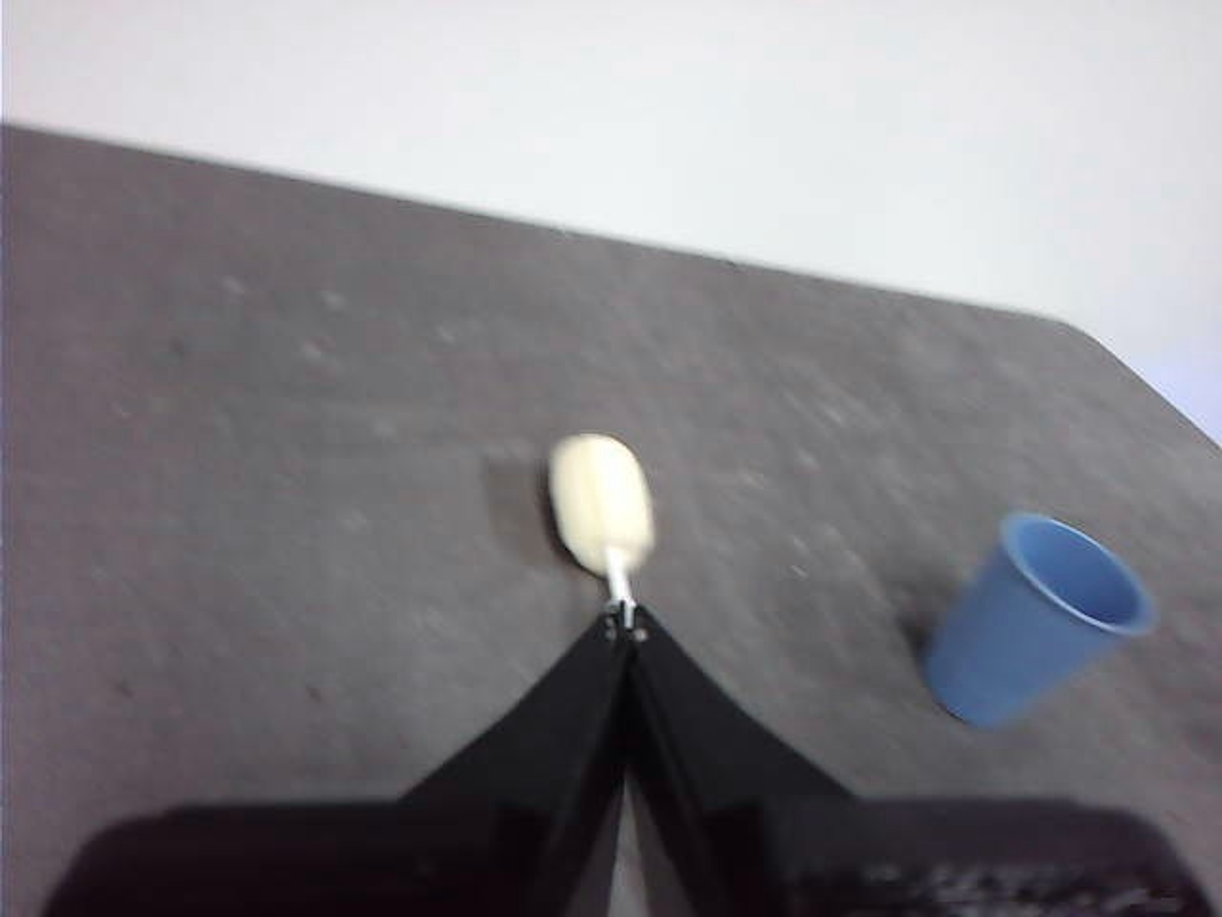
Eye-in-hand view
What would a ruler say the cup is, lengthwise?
About 0.122 m.
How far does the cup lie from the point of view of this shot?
About 0.435 m.
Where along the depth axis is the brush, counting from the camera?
About 0.442 m.
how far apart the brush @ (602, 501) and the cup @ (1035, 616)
About 0.224 m.
